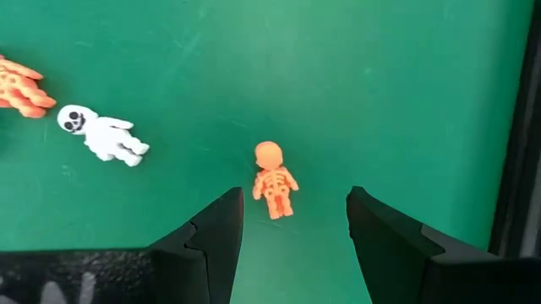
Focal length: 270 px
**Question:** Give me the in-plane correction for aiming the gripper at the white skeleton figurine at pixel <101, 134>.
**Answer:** Left: 9.4 cm, up: 1.8 cm.

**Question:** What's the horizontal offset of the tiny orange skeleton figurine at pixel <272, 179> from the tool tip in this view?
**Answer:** Left: 1.1 cm.

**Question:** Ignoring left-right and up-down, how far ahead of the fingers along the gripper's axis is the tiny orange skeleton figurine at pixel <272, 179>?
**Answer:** 3.0 cm.

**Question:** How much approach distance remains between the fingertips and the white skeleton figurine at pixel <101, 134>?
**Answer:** 3.1 cm.

